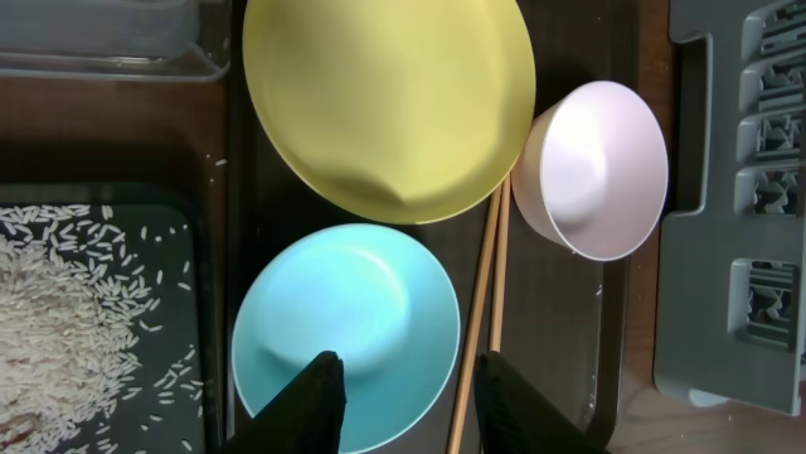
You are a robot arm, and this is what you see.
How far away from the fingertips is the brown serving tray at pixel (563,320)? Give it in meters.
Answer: The brown serving tray at pixel (563,320) is located 0.265 m from the end effector's fingertips.
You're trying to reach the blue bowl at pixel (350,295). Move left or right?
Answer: To grasp the blue bowl at pixel (350,295), the jaws have to slide left.
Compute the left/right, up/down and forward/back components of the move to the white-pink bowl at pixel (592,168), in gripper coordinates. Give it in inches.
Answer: In the tool frame, the offset from the fingertips to the white-pink bowl at pixel (592,168) is 5.8 in right, 1.1 in down and 9.3 in forward.
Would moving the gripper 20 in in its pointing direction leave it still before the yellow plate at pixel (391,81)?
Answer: Nope
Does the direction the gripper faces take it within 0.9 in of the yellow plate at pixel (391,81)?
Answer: Nope
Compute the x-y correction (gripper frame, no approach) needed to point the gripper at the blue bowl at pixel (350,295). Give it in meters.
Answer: The alignment correction needed for the blue bowl at pixel (350,295) in the gripper frame is 0.033 m left and 0.075 m down.
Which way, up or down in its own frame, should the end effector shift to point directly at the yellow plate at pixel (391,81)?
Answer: For pointing at the yellow plate at pixel (391,81), the required vertical shift in the tool frame is up.
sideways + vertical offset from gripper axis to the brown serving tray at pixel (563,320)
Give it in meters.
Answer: To center the brown serving tray at pixel (563,320) on the tool axis, the gripper moves 0.126 m right and 0.137 m down.
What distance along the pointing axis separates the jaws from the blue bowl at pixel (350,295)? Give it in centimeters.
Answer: The remaining forward travel before the fingers are even with the blue bowl at pixel (350,295) is 13.5 cm.
